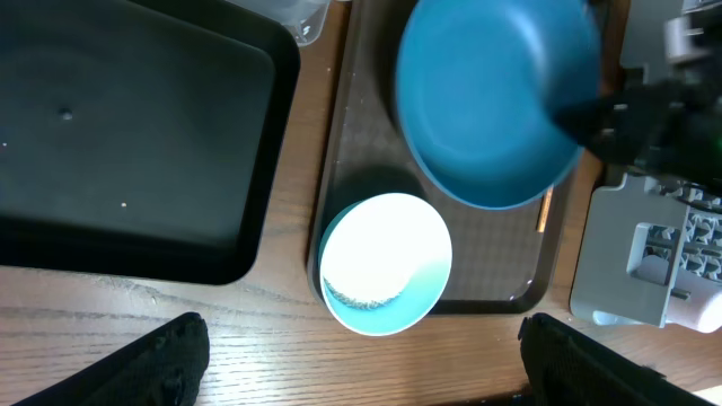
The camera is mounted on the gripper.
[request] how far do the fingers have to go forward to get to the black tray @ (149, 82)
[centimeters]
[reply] 19.3 centimeters
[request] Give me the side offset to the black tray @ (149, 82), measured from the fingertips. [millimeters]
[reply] left 149 millimeters
